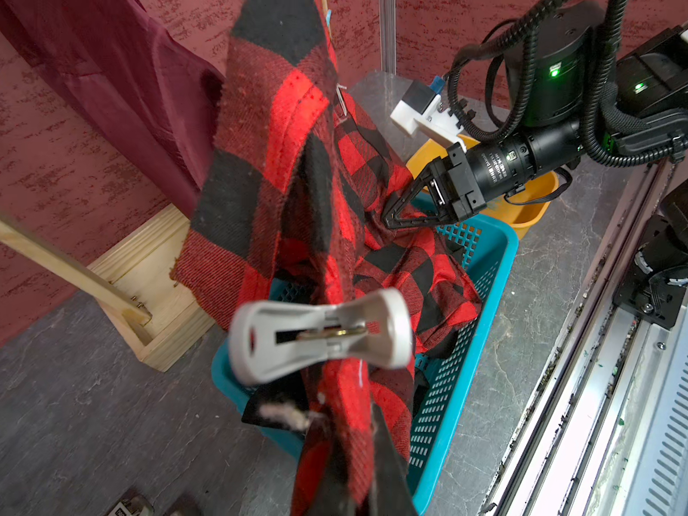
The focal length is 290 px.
Measured from the camera, is the spot at (563, 365) farther than the spot at (132, 132)?
Answer:
yep
What's the length of the vector from the spot at (132, 132) to the spot at (243, 490)? Give it in centimeters.
Answer:
The direct distance between the spot at (132, 132) and the spot at (243, 490) works out to 38.7 cm.
Is the spot at (243, 490) set back farther from the camera than the spot at (139, 57)?
Answer:
yep
I want to know how far the spot at (607, 362) is from the camera. Give it in centimeters.
Answer:
Looking through the camera, the spot at (607, 362) is about 37.0 cm away.
